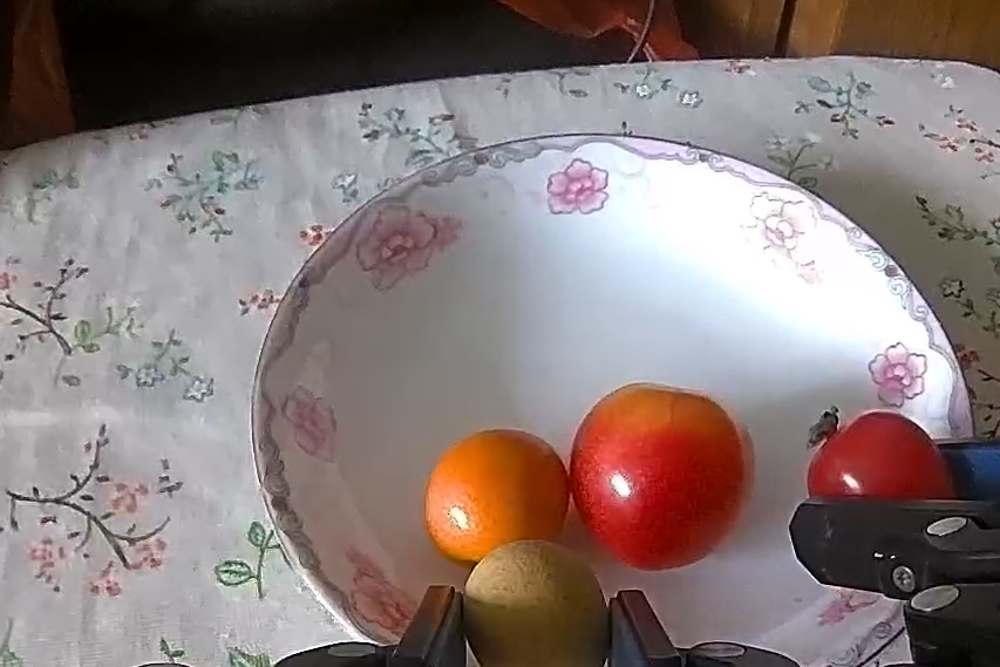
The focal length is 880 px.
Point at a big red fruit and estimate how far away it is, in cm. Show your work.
Pixel: (658, 461)
Edges: (643, 569), (673, 388)
Apparent span = sqrt((673 - 643)^2 + (569 - 388)^2) = 183 px
Physical span: about 4.1 cm
Depth = focal length * physical span / apparent span = 880 * 4.1 / 183 = 19.7 cm
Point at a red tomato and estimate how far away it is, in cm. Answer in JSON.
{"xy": [879, 450], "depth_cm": 17.3}
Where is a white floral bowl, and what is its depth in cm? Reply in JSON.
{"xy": [515, 281], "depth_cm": 26.3}
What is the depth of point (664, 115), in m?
0.329
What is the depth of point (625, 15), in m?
0.409
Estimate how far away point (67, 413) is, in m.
0.241
